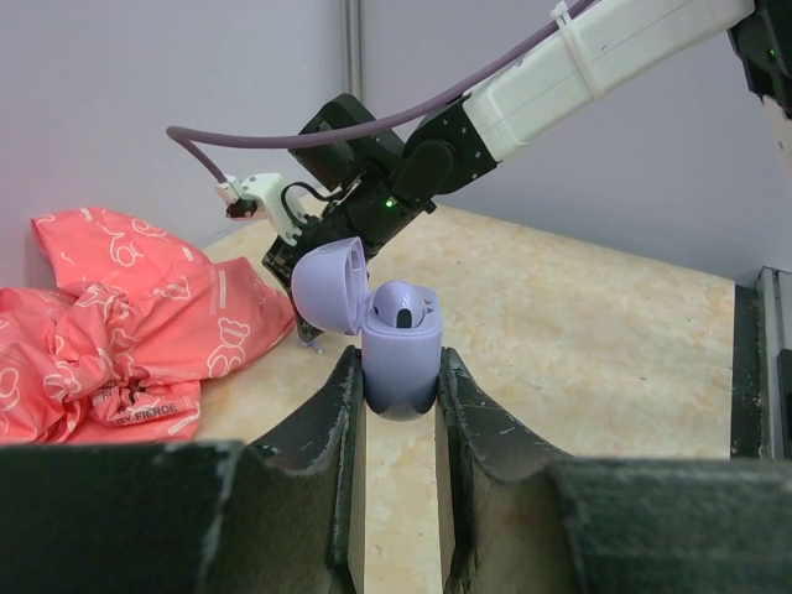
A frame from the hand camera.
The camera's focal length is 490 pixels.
width of the earbud at pixel 397,302 in scene (centimetres) = 1.3
farther of the earbud at pixel 397,302 and the pink cloth = pink cloth
